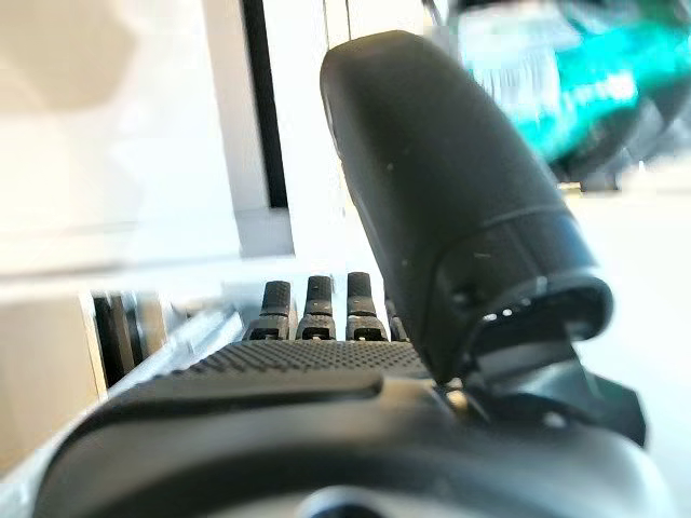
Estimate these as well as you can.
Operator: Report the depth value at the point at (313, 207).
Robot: 344 millimeters
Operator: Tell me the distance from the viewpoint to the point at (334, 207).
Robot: 345 millimeters
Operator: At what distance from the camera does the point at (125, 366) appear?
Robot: 417 millimeters
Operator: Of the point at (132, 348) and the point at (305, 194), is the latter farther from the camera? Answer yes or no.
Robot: No
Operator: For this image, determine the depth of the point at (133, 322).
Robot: 414 millimeters
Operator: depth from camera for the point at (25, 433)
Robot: 429 millimeters
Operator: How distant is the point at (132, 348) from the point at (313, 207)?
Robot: 299 millimeters
